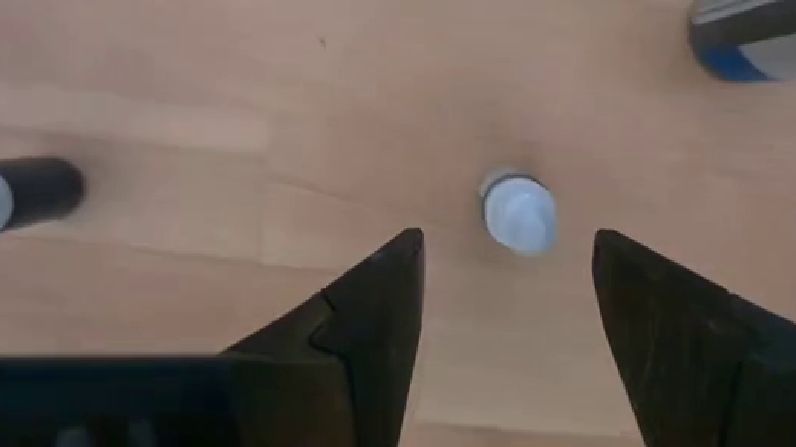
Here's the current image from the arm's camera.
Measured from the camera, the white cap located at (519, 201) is 11.7 cm away.
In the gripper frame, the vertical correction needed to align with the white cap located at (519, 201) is 0.8 cm up.
